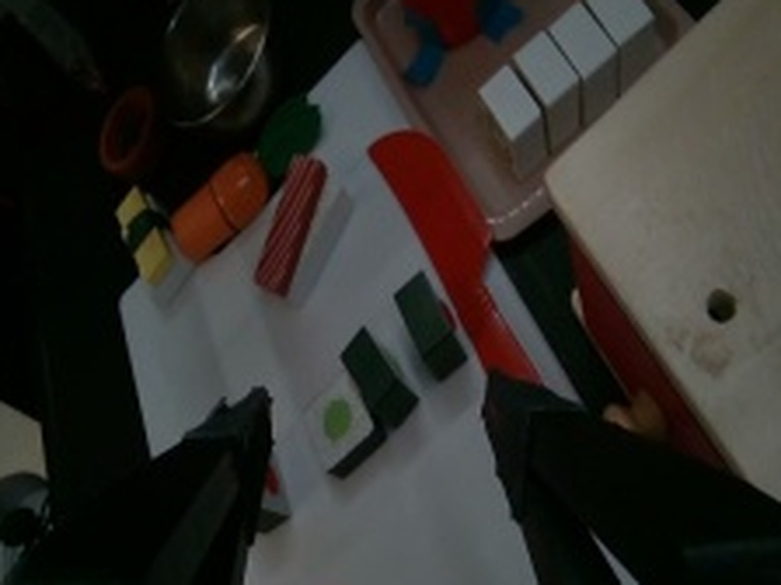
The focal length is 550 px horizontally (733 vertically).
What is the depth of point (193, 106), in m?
0.452
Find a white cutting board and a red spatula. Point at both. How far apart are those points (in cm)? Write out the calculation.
White cutting board: pixel (420, 551), depth ~ 30.5 cm
Red spatula: pixel (455, 235), depth ~ 33.3 cm
Difference across the image ~ 13.8 cm
Depth difference = 33.3 - 30.5 = 2.8 cm
Distance = sqrt(difference across the image**2 + depth difference**2) = sqrt(13.8**2 + 2.8**2) = 14.1 cm
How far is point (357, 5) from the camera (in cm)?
40.7
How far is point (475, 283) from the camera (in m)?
0.321
